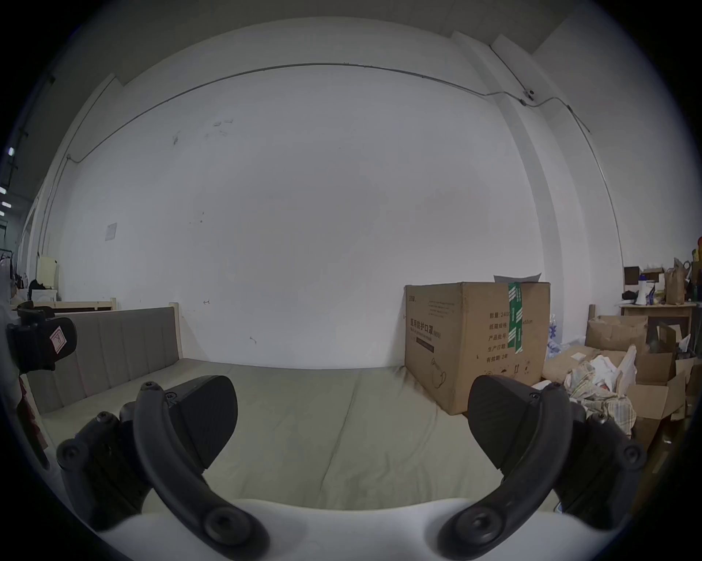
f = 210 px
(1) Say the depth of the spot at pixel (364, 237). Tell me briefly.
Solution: It's roughly 1.2 m from the lens.
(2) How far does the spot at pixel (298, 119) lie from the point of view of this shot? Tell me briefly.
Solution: I'd estimate 1.2 m.
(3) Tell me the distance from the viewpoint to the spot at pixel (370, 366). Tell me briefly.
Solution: 1.2 m, roughly.
